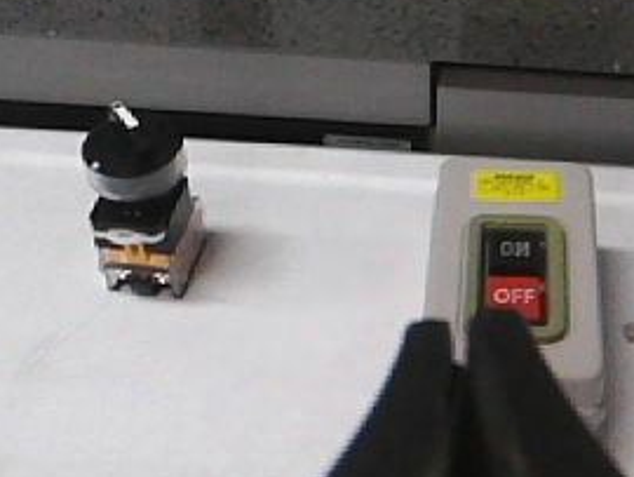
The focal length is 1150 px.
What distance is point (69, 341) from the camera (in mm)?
444

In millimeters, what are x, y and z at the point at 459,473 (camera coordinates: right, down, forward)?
(11, 18, 90)

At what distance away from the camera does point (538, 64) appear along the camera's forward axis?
1.489ft

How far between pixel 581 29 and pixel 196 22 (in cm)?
15.4

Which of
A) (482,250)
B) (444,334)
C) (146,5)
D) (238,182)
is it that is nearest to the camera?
(444,334)

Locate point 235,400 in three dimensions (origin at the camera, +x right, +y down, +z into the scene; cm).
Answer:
(-2.7, 5.6, 42.2)

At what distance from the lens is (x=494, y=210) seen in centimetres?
40.8

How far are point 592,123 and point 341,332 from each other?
14.5 cm

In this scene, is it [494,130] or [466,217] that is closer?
[466,217]

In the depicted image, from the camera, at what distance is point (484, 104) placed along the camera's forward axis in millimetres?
490

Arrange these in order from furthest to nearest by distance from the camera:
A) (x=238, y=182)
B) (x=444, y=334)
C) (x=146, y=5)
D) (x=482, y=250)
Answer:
(x=238, y=182) > (x=146, y=5) > (x=482, y=250) > (x=444, y=334)

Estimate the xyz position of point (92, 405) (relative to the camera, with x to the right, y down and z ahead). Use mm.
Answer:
(-76, 56, 425)

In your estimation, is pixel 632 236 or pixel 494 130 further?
pixel 494 130

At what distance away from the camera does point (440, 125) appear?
50.3 centimetres

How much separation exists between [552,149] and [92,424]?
0.722 ft

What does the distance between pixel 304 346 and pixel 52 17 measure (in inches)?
6.62

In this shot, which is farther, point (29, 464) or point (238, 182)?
point (238, 182)

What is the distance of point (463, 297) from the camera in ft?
1.256

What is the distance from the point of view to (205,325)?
1.461ft

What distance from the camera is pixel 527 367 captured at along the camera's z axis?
10.0cm

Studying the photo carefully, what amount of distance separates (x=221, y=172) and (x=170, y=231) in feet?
0.253

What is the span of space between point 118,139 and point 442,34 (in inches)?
5.16

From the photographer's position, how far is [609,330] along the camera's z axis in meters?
0.431
